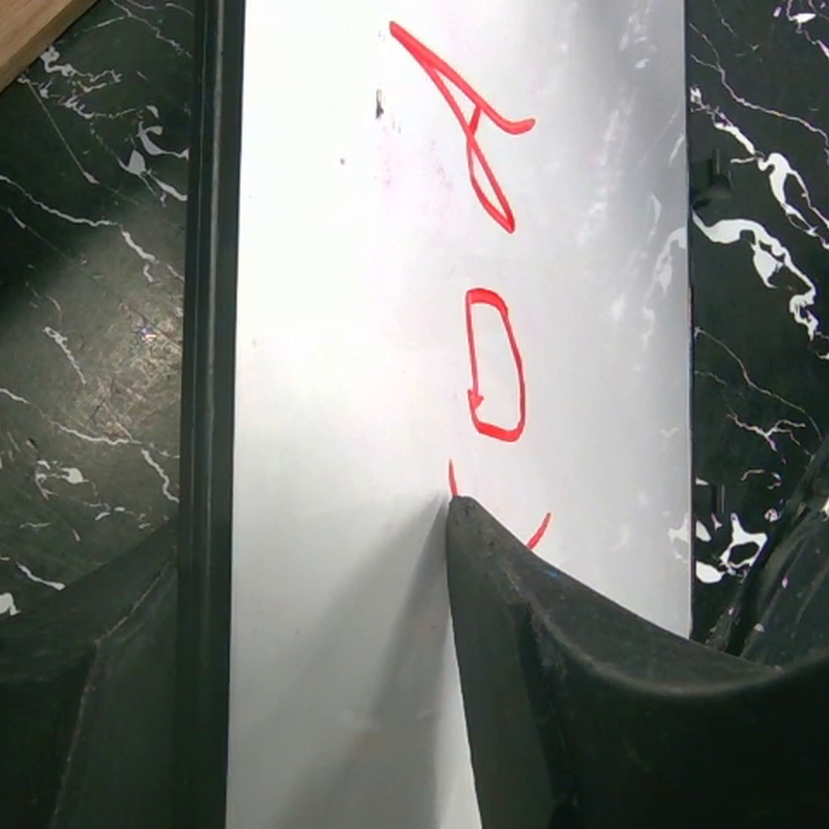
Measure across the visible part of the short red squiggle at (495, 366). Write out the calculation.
Physical size ~ 3.3 cm
Endpoints: (494, 292), (497, 439)
Size in the image = sqrt((497 - 494)**2 + (439 - 292)**2) = 147 px
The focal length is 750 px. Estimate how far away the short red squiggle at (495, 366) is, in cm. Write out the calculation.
Distance = focal length * physical size / size in the image = 750 * 3.3 / 147 = 16.8 cm
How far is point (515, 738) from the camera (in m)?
0.087
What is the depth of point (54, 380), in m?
0.295
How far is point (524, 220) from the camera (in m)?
0.183
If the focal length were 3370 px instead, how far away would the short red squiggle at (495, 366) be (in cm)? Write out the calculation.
Distance = focal length * physical size / size in the image = 3370 * 3.3 / 147 = 75.7 cm
